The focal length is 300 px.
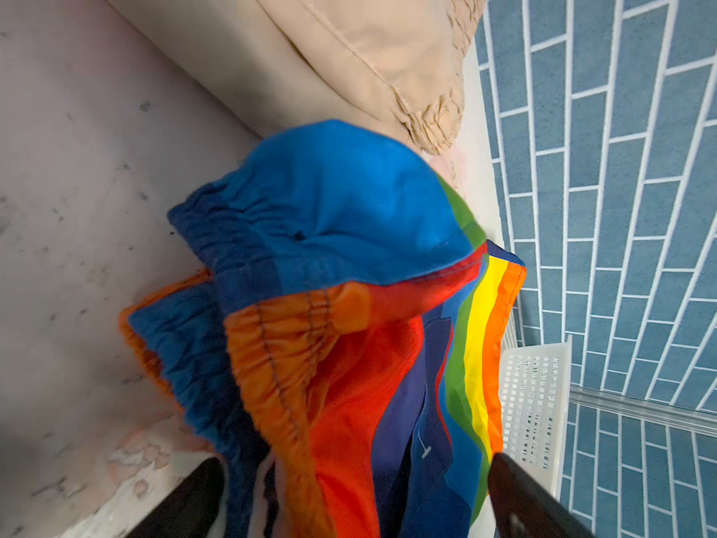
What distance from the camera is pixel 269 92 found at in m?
0.12

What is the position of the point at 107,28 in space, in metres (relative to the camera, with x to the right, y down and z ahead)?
(-0.074, -0.066, 0.093)

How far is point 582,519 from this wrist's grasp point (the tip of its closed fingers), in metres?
0.86

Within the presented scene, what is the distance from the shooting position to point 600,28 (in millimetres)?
332

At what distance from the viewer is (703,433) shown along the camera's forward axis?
2.083 feet

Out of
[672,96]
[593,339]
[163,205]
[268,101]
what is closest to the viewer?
[163,205]

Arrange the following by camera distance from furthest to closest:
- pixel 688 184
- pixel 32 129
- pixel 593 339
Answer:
pixel 593 339
pixel 688 184
pixel 32 129

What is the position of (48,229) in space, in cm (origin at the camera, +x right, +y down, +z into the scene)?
(-8.6, -1.0, 8.3)

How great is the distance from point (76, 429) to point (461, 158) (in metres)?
0.37

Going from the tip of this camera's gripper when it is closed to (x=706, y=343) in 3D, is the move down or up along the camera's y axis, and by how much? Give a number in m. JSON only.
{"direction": "down", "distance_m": 0.066}

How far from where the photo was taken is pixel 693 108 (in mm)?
345

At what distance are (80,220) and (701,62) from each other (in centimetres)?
51.2

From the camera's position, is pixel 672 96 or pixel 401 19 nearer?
pixel 401 19

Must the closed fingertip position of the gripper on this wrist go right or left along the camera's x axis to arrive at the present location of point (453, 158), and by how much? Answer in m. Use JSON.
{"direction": "right", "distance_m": 0.105}

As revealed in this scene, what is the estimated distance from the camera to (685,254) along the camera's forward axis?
0.45 m

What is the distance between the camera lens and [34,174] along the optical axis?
81 mm

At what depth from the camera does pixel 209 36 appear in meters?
0.10

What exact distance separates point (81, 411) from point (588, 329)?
799 mm

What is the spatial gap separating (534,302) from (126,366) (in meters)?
0.72

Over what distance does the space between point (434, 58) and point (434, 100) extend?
25 millimetres

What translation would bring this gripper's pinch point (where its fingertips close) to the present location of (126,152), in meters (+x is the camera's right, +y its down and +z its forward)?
(-0.072, -0.092, 0.007)

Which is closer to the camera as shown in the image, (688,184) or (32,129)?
(32,129)

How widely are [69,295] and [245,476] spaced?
71 millimetres

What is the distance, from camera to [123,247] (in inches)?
3.80

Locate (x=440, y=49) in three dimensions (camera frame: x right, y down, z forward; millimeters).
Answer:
(42, -105, 164)

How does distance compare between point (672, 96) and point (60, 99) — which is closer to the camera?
point (60, 99)

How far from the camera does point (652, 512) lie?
0.59 meters
